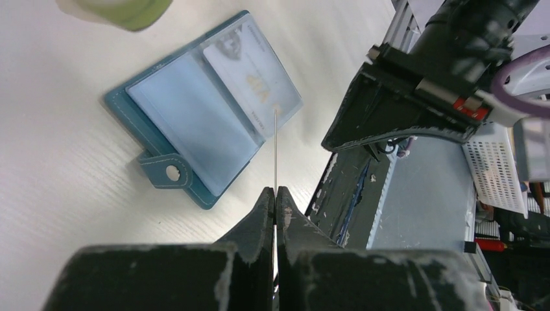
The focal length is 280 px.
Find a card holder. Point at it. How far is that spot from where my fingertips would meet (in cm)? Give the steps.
Where the fingertips would meet: pixel (275, 191), depth: about 14.9 cm
Card holder: pixel (195, 106), depth: about 20.6 cm
Forward = object depth - fingertip depth = 20.6 - 14.9 = 5.7 cm
Right of the fingertips: about -6.0 cm
Down from the fingertips: about -5.5 cm
Distance = sqrt(forward^2 + right^2 + down^2) = sqrt(5.7^2 + (-6.0)^2 + (-5.5)^2) = 9.9 cm
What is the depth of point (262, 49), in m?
0.244
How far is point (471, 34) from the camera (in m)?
0.198
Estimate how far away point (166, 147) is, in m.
0.189
